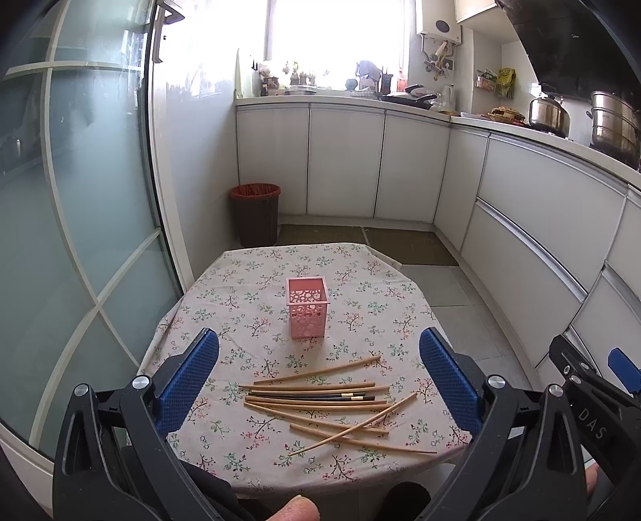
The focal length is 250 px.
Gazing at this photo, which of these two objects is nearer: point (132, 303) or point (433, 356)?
point (433, 356)

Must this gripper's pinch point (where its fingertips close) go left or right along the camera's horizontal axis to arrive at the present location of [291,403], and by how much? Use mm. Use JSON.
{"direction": "left", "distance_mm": 42}

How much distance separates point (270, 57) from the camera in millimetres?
1389

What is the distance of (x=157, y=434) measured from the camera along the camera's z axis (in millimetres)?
43

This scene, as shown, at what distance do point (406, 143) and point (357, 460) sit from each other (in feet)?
4.467

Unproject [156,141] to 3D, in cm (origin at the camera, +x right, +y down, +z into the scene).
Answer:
(-38.3, -28.1, 42.8)

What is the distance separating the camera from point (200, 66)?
2.179ft

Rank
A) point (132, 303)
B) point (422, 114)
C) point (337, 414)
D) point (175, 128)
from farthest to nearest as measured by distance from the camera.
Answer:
point (422, 114), point (175, 128), point (132, 303), point (337, 414)

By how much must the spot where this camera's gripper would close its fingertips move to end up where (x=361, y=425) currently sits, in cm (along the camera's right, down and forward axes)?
(5.7, 19.1, 15.5)

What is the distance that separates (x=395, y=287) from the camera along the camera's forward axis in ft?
1.899

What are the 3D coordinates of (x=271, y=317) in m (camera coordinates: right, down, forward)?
(-0.099, 0.110, 0.478)

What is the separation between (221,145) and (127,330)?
3.191ft

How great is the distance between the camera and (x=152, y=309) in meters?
0.504

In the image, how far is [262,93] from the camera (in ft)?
4.611

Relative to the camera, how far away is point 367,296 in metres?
0.545

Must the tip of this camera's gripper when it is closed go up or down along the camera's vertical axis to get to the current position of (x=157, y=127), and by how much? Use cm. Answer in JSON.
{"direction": "up", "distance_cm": 35.1}

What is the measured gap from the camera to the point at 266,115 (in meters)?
1.114

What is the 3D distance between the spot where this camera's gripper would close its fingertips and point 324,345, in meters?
0.313

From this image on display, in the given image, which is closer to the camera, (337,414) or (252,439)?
(252,439)

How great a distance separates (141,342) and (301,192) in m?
1.122

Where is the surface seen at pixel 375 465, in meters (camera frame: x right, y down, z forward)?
(0.072, 0.267, 0.235)

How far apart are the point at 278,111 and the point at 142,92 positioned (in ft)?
2.934

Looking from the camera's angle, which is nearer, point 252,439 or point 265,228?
point 252,439

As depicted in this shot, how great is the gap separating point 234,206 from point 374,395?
3.420ft

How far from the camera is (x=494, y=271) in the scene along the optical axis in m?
0.813

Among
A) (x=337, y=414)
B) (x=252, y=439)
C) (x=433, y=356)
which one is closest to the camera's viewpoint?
(x=433, y=356)

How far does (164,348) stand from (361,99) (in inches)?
51.62
